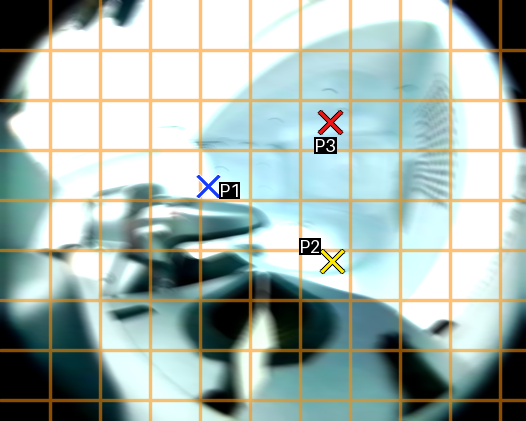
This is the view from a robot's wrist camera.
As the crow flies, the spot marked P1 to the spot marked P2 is 237 millimetres.
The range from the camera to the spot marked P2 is 141 millimetres.
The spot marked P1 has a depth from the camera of 224 millimetres.
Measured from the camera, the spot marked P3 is 191 millimetres away.
